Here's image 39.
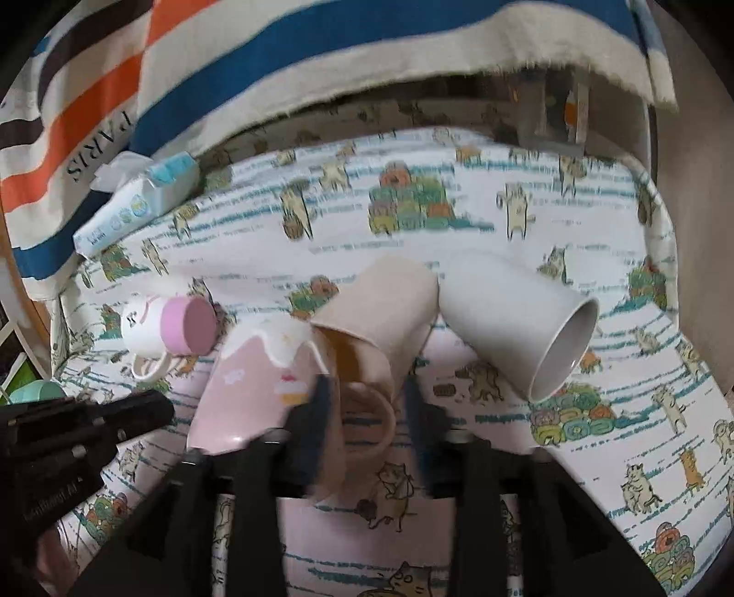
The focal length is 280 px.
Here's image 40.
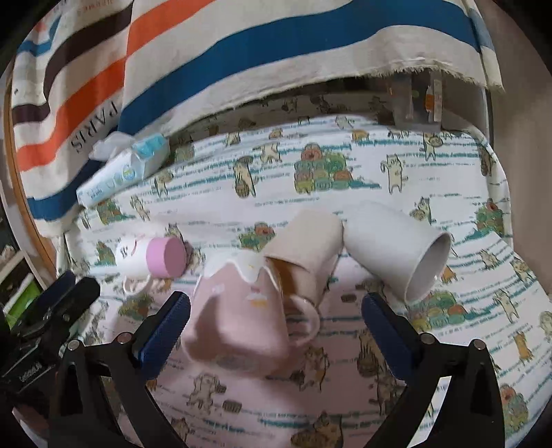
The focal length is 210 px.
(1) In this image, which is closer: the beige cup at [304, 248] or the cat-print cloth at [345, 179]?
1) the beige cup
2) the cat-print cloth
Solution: 1) the beige cup
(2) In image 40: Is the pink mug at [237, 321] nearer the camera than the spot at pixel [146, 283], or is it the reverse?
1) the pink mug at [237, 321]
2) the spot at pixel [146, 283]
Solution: 1) the pink mug at [237, 321]
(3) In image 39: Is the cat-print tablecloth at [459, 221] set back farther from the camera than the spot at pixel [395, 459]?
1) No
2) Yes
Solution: 2) Yes
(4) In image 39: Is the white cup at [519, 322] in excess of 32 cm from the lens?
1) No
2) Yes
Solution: 1) No
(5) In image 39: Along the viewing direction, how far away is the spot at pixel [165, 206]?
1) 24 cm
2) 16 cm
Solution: 1) 24 cm
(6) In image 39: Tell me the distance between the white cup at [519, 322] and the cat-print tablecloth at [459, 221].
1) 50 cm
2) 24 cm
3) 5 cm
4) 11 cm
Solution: 4) 11 cm
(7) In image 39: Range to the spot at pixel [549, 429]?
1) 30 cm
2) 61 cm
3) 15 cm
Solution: 3) 15 cm
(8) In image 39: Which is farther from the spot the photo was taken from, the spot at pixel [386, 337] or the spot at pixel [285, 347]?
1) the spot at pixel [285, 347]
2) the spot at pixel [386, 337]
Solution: 2) the spot at pixel [386, 337]
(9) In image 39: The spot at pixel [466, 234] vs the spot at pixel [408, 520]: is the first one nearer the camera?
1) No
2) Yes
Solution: 1) No
